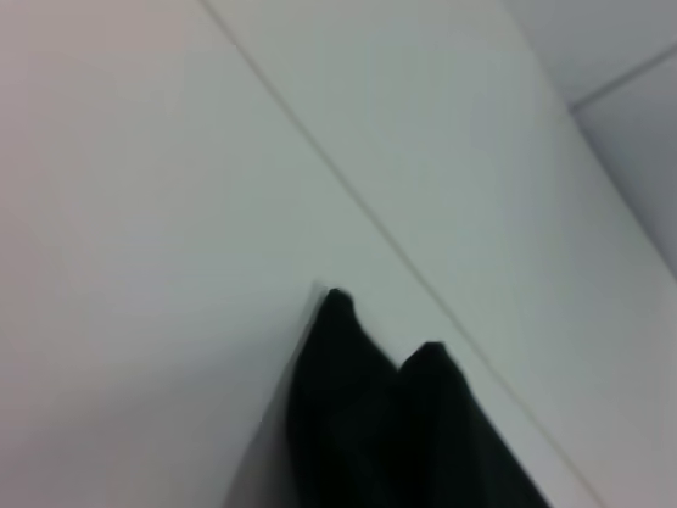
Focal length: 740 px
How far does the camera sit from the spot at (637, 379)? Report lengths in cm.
63.7 centimeters
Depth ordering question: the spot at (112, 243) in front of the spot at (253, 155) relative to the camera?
Yes
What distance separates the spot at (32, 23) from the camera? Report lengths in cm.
25.3 centimeters
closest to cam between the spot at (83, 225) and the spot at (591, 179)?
The spot at (83, 225)
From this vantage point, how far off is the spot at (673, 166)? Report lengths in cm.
89.4 centimeters
